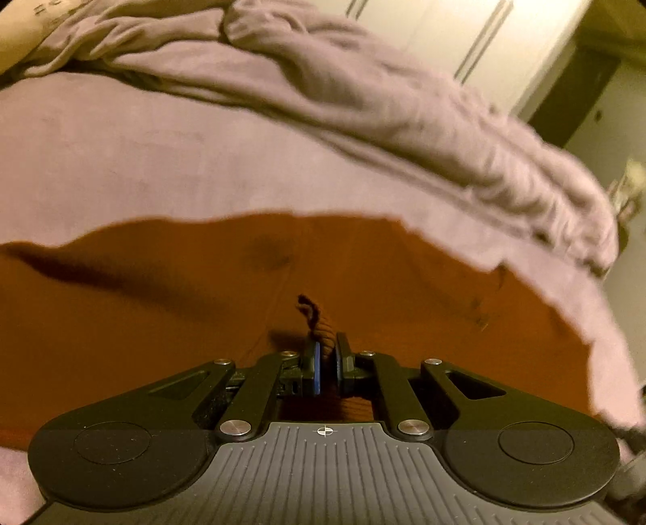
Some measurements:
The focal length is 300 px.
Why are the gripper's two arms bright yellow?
They aren't yellow; they're black.
Tell me whether the orange-brown cloth near 162,323 is closer to the camera than the surface at 447,331. Answer yes or no.
Yes.
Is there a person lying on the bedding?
No, nobody is there.
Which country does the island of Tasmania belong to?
Tasmania belongs to Australia.
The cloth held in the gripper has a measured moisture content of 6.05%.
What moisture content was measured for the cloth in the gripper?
The cloth's measured moisture content is 6.05%.
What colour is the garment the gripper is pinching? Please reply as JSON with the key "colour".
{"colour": "orange-brown"}
